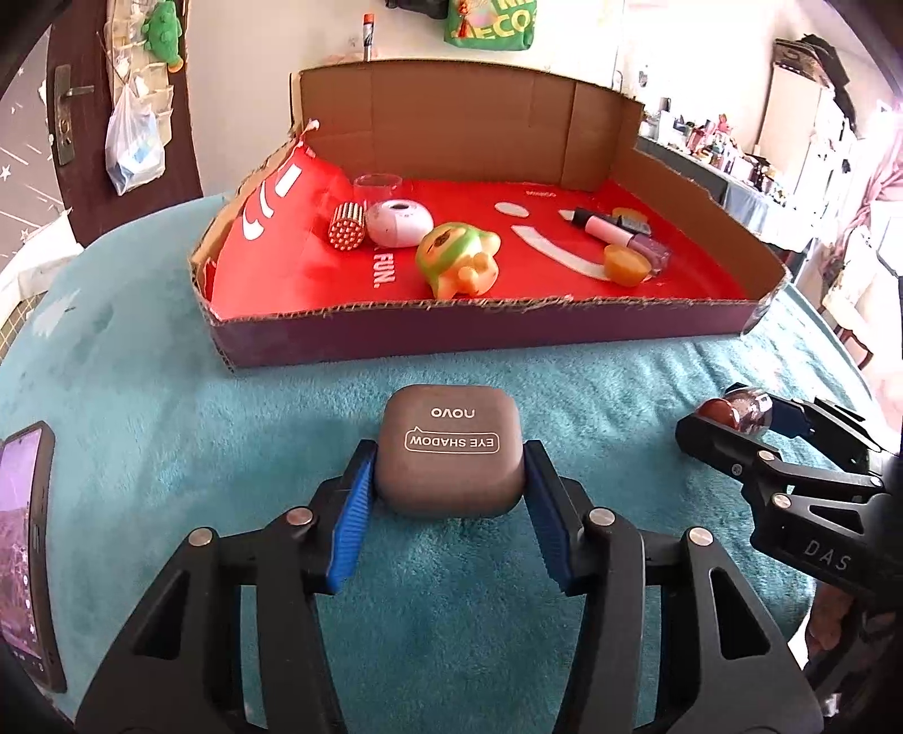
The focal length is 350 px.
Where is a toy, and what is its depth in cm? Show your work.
Location: (457, 257)
Endpoints: (415, 260), (495, 260)
Size in pixels = 495 - 415 = 80 px
True size: about 4.3 cm
Depth = focal length * true size / size in pixels = 350 * 4.3 / 80 = 18.8 cm
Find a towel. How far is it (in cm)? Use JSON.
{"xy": [169, 395], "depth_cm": 13.7}
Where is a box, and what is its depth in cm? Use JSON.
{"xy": [480, 333], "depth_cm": 15.4}
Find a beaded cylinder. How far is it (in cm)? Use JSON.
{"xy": [346, 225], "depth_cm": 21.6}
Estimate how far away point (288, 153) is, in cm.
23.1
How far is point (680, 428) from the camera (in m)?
0.13
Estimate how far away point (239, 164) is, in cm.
104.4
